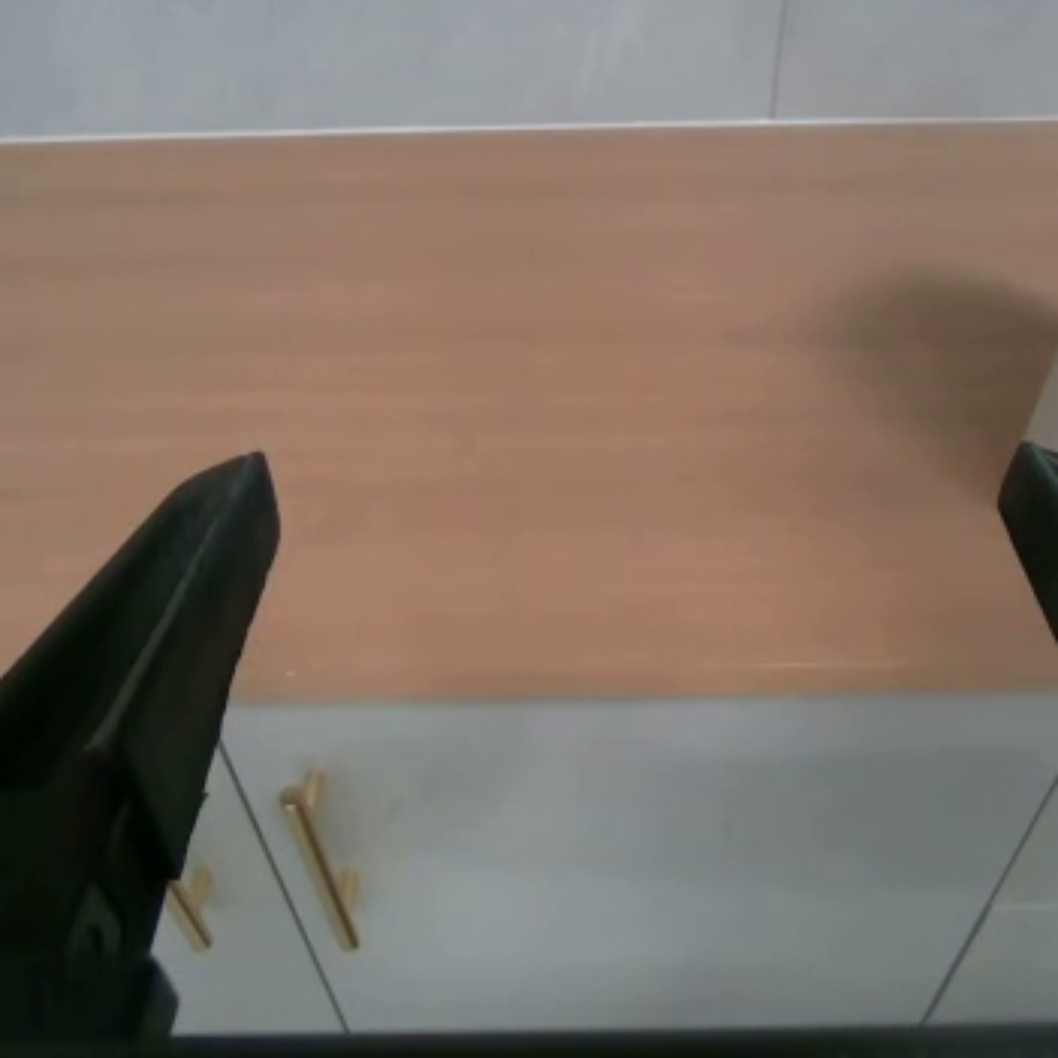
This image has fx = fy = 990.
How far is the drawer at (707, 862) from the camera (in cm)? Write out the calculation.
Actual size ≈ 39.5 cm
Edges: (278, 870), (1007, 857)
Size in pixels = sqrt((1007 - 278)^2 + (870 - 857)^2) = 729 px
Distance = focal length * actual size / size in pixels = 990 * 39.5 / 729 = 53.6 cm
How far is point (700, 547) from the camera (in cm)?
44.6
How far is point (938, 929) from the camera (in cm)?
60.6
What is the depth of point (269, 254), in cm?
67.4
